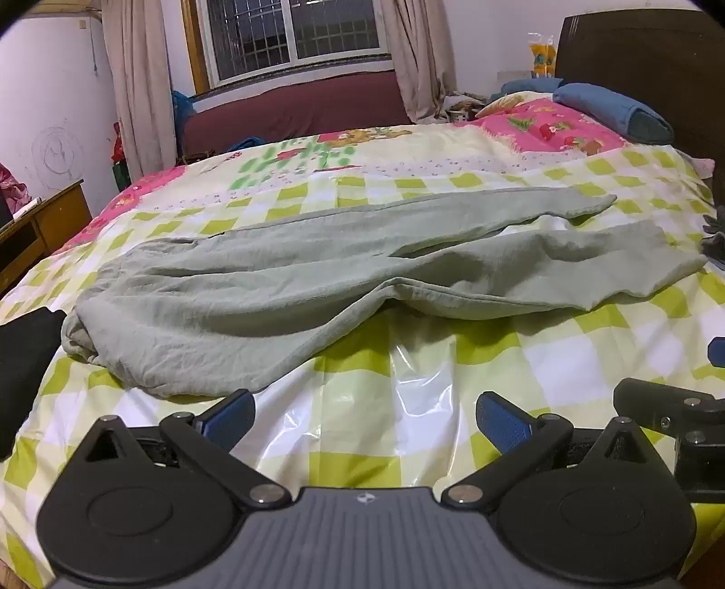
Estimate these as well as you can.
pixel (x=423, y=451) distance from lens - 7 inches
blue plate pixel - Not in this picture
